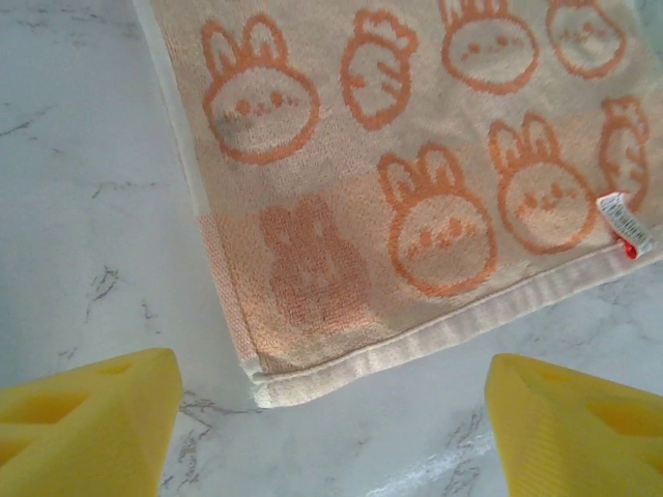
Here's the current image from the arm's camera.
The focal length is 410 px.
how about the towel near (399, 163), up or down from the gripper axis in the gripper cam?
Nudge it up.
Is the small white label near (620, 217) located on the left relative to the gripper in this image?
no
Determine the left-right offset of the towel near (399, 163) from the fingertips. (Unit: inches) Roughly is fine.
Looks like 1 inch right.
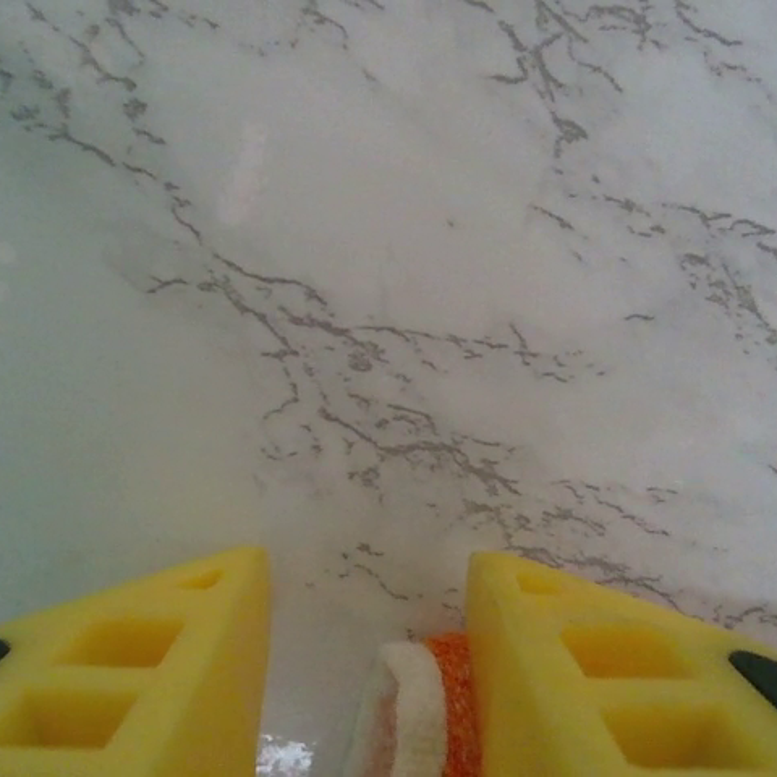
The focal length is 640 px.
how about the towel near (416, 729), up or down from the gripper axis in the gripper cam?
Nudge it down.
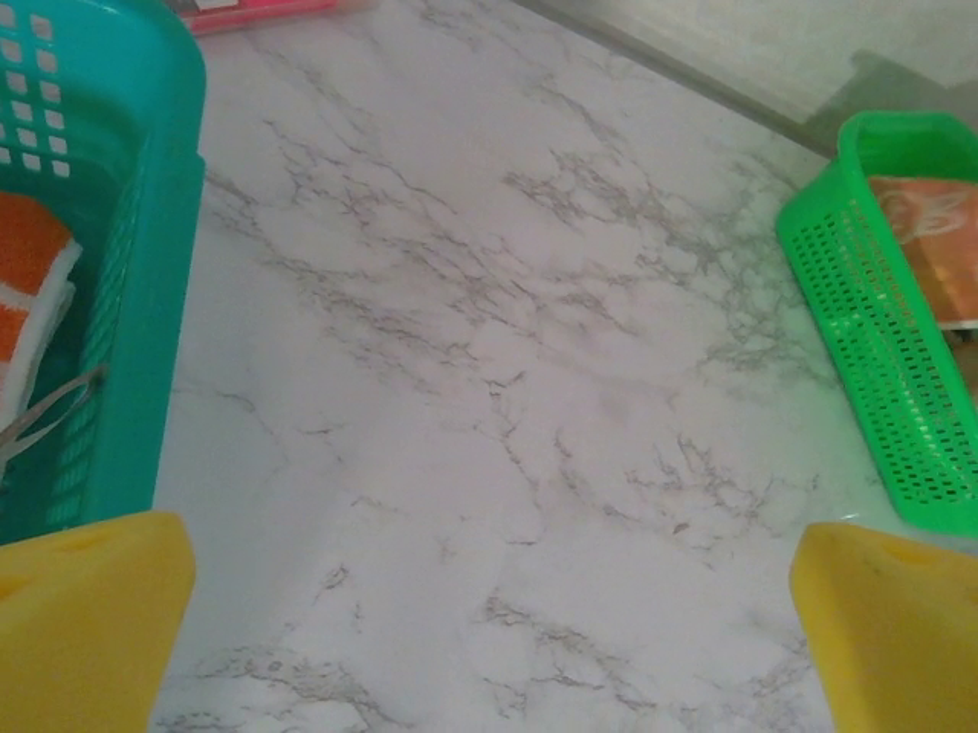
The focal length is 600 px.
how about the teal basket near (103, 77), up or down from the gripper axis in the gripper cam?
Nudge it up.
